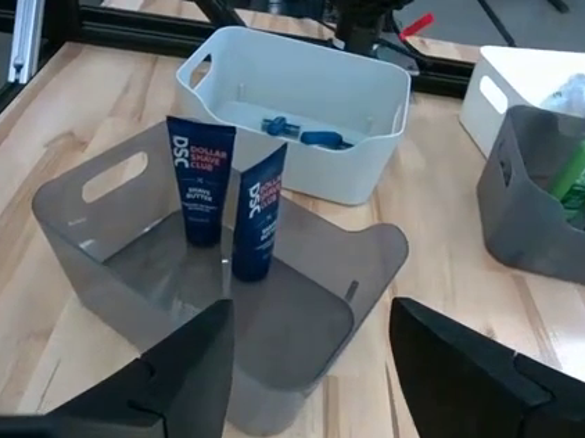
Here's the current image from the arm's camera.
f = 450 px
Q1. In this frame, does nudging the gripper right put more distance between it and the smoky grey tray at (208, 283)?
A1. Yes

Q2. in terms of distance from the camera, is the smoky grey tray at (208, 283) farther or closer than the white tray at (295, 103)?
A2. Closer

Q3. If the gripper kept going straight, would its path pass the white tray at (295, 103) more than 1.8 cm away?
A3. Yes

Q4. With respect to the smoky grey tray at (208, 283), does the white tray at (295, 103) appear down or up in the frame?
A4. Up

